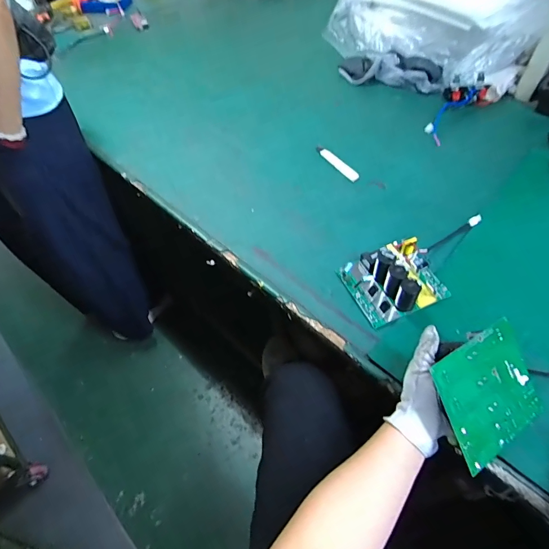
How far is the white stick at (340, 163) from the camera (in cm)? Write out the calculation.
Edge pixels: (318, 147), (357, 180)
Physical size ≈ 10.9 cm
Size in the image = √((357 − 318)² + (180 − 147)²) = 51 px
Focal length ≈ 360 px
Depth = focal length × physical size / size in the image = 360 × 10.9 / 51 = 76.9 cm
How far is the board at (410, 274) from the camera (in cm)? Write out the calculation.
Edge pixels: (340, 280), (481, 217)
Physical size ≈ 24.1 cm
Size in the image = √((481 − 340)² + (280 − 217)²) = 154 px
Depth = focal length × physical size / size in the image = 360 × 24.1 / 154 = 56.3 cm
